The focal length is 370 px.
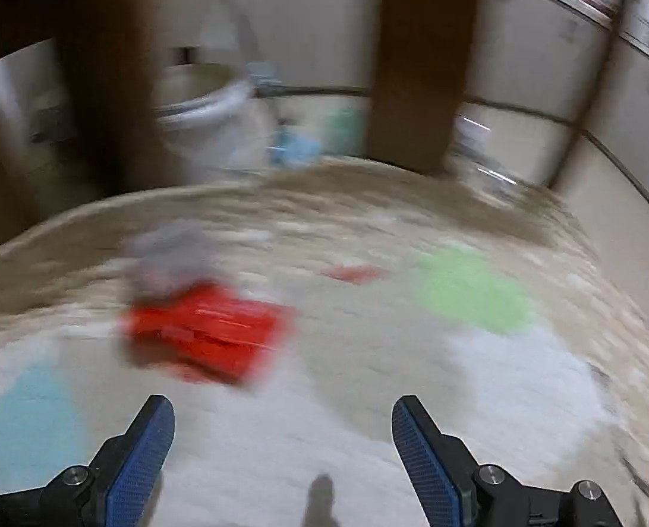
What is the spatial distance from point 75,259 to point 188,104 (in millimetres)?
535

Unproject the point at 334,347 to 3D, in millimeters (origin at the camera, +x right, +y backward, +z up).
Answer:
(6, -201, -47)

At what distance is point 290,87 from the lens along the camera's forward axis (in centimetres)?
137.3

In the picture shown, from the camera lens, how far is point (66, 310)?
19.7cm

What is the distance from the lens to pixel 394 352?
0.20 metres

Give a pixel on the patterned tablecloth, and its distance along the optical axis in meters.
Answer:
(494, 384), 0.191 meters

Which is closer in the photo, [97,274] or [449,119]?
[97,274]

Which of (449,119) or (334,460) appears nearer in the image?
(334,460)

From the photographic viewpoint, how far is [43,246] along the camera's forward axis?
0.17 metres

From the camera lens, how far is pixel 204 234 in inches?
7.56

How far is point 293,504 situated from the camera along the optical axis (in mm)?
140

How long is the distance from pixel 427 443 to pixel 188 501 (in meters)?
0.12

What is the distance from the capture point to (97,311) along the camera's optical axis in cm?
20.0

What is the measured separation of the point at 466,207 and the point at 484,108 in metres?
1.68

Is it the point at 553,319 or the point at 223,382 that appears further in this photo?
the point at 553,319

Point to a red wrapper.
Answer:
(206,334)

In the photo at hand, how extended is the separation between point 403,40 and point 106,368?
0.26 metres

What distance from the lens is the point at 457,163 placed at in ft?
0.91

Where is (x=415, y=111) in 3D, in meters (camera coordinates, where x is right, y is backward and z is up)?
(0.064, -0.231, 0.104)
